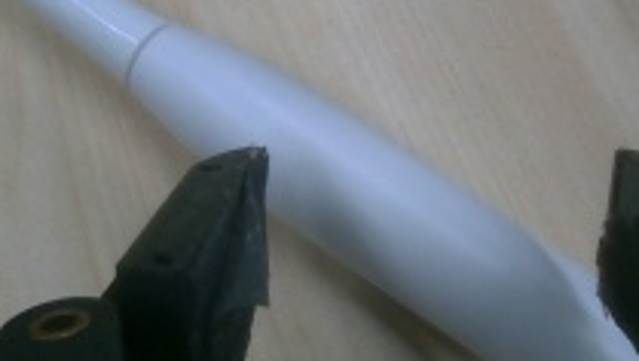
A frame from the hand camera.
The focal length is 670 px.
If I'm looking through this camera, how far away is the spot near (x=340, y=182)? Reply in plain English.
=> Around 12.4 cm.
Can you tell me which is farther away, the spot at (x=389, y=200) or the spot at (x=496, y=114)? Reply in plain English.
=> The spot at (x=496, y=114) is further.
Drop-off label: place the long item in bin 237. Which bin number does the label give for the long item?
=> The label says the long item goes in bin 237.
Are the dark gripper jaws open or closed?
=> Open, spread apart
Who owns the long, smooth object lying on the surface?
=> Can't tell from the photo
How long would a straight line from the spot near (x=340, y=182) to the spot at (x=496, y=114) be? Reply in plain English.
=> approx 4.7 cm
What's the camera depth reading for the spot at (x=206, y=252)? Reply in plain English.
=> 7.1 cm from the camera.
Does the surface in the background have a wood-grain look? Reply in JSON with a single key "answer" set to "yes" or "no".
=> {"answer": "yes"}
